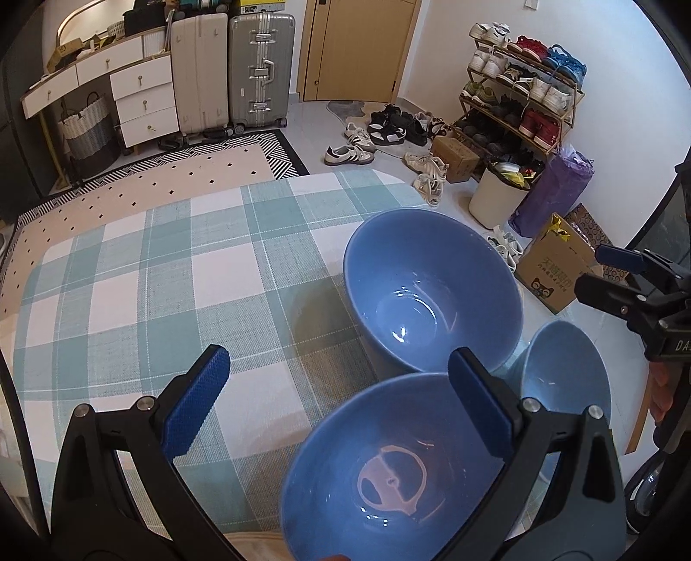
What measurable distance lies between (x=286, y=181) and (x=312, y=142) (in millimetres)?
1435

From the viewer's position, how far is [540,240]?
1.022 m

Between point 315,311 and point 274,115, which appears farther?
point 274,115

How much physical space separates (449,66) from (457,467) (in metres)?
2.757

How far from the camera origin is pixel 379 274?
0.993 ft

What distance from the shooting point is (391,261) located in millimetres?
306

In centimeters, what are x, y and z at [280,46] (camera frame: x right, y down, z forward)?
(-37.0, -143.3, 121.5)

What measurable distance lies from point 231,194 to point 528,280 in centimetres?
142.0

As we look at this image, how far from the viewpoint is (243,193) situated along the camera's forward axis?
16.54 inches

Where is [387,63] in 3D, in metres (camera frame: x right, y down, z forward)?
(0.522, -2.169, 2.119)

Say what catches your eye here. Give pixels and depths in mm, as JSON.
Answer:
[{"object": "bowls", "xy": [432, 297], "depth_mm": 319}, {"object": "tablecloth", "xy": [173, 280], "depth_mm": 304}]

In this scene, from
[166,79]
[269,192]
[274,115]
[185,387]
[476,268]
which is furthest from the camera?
[274,115]

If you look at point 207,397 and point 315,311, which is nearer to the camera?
point 207,397

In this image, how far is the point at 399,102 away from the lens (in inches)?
99.15

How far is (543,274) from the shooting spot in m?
1.068

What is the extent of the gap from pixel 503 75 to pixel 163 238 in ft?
6.446

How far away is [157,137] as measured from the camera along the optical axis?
146.6cm

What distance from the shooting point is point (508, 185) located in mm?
1153
